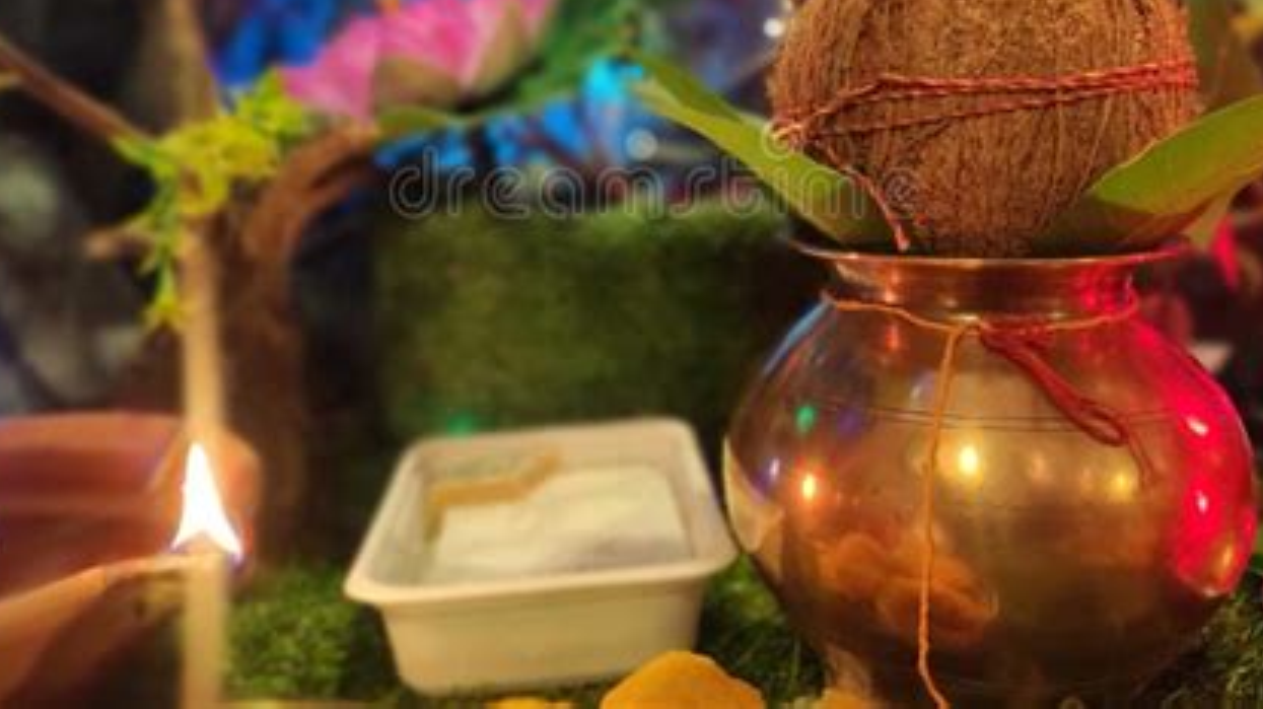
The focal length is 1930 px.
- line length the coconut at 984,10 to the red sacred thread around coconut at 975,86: 20 mm.
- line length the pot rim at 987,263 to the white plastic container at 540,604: 177 mm.
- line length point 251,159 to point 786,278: 203 mm.
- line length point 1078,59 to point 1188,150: 37 mm.
